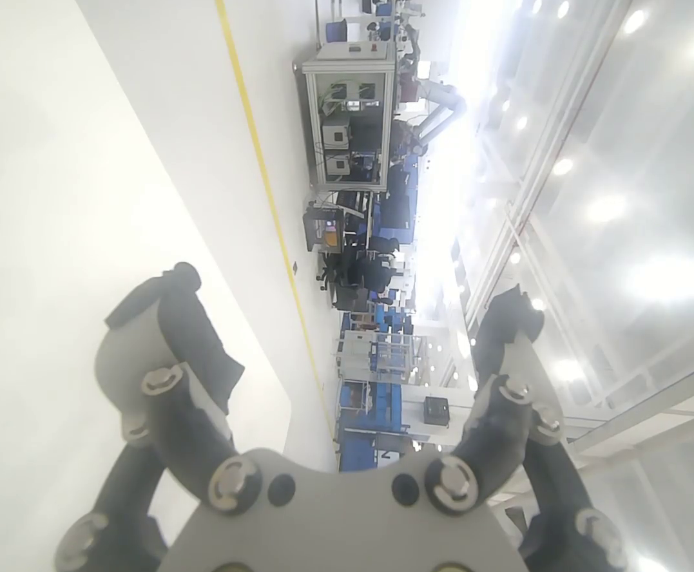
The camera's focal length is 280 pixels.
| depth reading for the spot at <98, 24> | 91 centimeters |
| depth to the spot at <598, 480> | 464 centimeters |
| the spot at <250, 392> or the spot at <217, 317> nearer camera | the spot at <217, 317> |
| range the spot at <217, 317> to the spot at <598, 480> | 678 centimeters |
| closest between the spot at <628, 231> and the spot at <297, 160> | the spot at <297, 160> |
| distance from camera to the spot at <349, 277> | 440 centimeters |
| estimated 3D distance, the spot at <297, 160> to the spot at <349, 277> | 197 centimeters |
